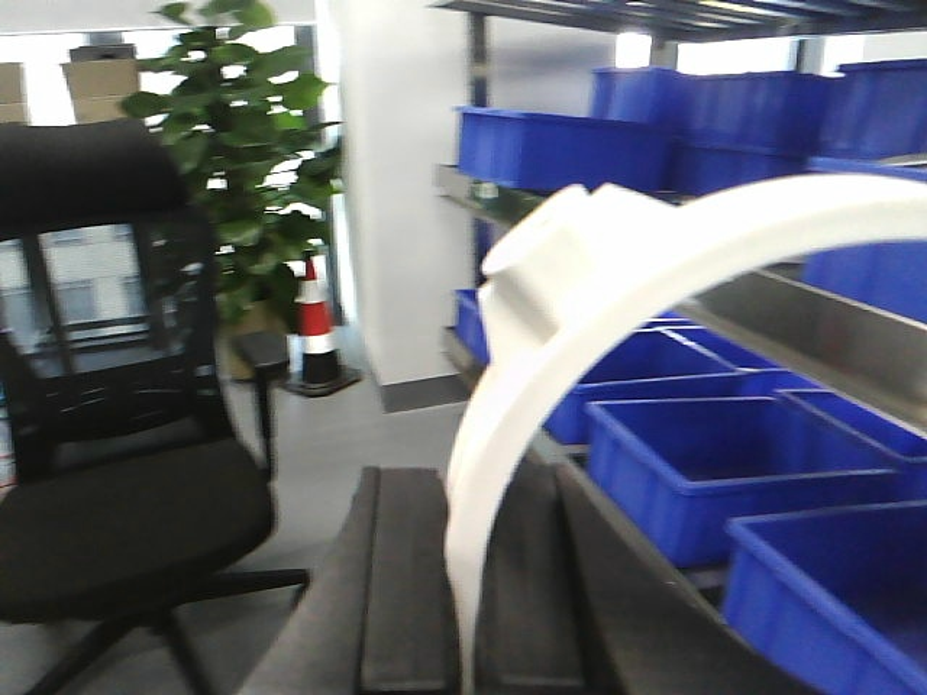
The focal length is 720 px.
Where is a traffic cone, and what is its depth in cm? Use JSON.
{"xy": [323, 372], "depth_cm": 287.2}
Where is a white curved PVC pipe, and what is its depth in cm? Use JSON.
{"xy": [594, 264], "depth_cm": 8.9}
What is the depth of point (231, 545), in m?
1.296
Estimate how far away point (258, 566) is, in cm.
185.6
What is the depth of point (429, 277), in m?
2.396
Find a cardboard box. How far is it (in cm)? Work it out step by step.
Pixel: (91, 78)
Edges: (67, 82), (137, 75)
Size in the image = sqrt((137 - 67)**2 + (82 - 75)**2) = 70 px
Physical size ~ 23.2 cm
Distance = focal length * physical size / size in the image = 720 * 23.2 / 70 = 238.6 cm
